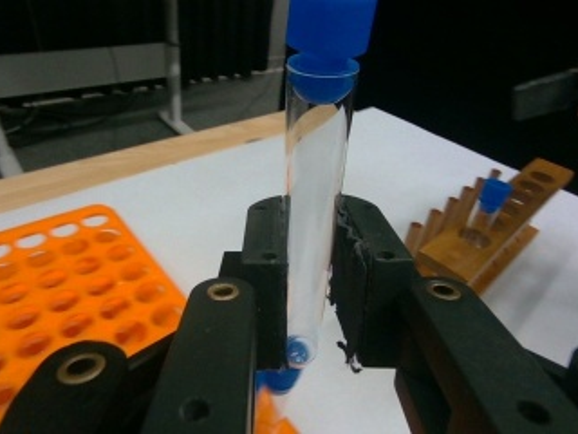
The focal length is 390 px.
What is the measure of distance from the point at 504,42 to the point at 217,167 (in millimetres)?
838

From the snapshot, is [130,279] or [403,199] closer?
[130,279]

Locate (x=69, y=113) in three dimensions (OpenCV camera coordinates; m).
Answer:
(-1.097, -0.519, 1.906)

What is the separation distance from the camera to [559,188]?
0.358 meters

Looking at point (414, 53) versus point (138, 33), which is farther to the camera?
point (138, 33)

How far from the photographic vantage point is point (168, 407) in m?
0.047

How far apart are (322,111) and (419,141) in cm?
59.1

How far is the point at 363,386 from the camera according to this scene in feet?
0.882

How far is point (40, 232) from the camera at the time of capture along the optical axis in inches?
10.83

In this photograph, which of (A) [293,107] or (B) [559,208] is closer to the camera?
(A) [293,107]

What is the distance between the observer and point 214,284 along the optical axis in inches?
2.85

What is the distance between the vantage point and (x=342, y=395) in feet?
0.856

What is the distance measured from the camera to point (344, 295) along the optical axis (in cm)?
9.1

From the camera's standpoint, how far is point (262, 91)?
2.500 m

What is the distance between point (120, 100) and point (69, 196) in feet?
6.400

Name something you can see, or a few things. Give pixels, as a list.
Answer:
- clear test tube [315,181]

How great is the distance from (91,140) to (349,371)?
1791 mm

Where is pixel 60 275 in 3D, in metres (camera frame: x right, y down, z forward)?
(-0.149, 0.038, 0.249)
